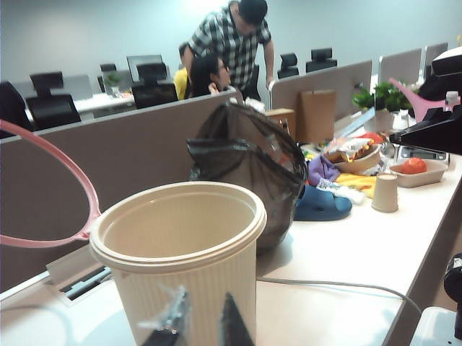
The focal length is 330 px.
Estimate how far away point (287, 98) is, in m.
1.478
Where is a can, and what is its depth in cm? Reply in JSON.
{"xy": [144, 287], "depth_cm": 40.0}
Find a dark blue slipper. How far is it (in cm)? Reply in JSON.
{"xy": [323, 204], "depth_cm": 94.7}
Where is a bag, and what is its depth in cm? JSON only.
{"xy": [245, 166], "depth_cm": 62.3}
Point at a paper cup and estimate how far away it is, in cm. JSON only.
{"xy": [385, 194], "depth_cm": 94.0}
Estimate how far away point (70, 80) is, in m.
4.502
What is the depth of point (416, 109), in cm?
144.6
